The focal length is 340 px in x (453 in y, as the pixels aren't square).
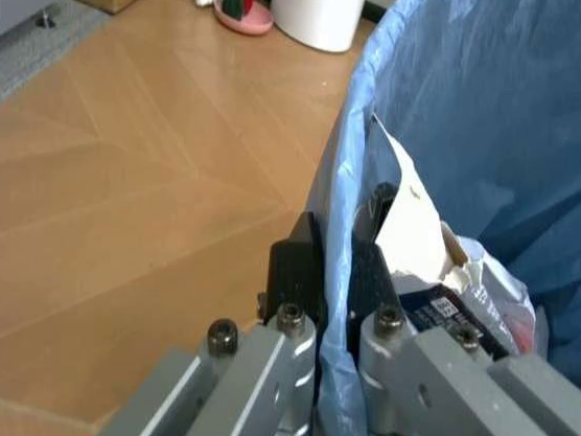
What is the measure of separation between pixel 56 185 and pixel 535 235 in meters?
0.670

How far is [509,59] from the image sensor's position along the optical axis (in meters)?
0.170

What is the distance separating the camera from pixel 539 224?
203 millimetres

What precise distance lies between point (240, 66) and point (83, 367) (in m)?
0.766

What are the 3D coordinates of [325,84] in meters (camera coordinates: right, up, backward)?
(0.112, 0.322, -1.100)

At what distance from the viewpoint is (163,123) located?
2.477 feet

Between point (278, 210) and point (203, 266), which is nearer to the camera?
point (203, 266)

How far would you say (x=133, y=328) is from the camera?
0.472m

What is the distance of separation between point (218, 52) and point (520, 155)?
962 millimetres

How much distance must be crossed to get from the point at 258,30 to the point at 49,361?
967mm

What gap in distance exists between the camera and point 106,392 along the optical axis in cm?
41.7

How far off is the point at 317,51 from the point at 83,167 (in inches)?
34.28

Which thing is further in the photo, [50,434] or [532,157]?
[50,434]

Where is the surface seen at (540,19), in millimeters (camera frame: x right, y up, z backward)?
(120, 72, -163)

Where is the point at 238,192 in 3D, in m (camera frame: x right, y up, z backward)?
(-0.105, 0.037, -0.689)

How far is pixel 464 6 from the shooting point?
154mm

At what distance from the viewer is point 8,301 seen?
450 millimetres

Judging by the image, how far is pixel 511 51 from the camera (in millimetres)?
169

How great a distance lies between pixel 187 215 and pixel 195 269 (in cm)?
9.6

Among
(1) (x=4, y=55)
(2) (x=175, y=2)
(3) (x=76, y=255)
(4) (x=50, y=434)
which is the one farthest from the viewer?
(2) (x=175, y=2)

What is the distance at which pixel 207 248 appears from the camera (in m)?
0.587

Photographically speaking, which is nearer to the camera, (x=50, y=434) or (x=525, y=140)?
(x=525, y=140)

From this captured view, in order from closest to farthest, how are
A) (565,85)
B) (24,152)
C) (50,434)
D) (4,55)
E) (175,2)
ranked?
(565,85) → (50,434) → (24,152) → (4,55) → (175,2)
